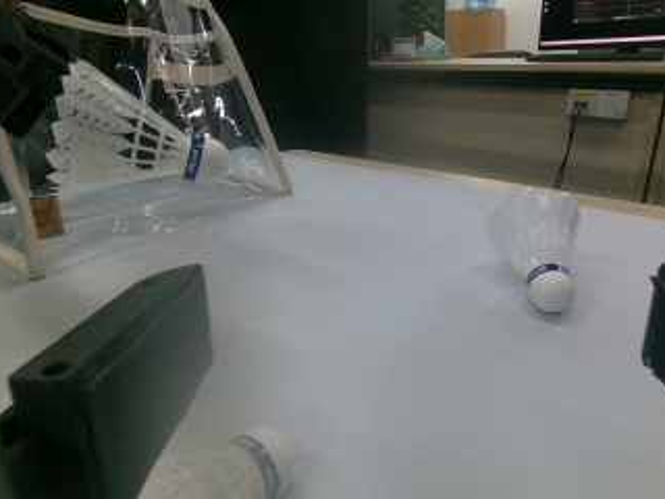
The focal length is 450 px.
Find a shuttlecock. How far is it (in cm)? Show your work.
Position in the image: (535, 221)
Opposite edges: (497, 246), (570, 252)
Size in the image = √((570 − 497)² + (252 − 246)²) = 73 px
True size ≈ 4.7 cm
Depth = focal length × true size / size in the image = 450 × 4.7 / 73 = 29.0 cm
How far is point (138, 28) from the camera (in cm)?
36.7
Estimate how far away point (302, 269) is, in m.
0.331
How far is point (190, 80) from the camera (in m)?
0.405
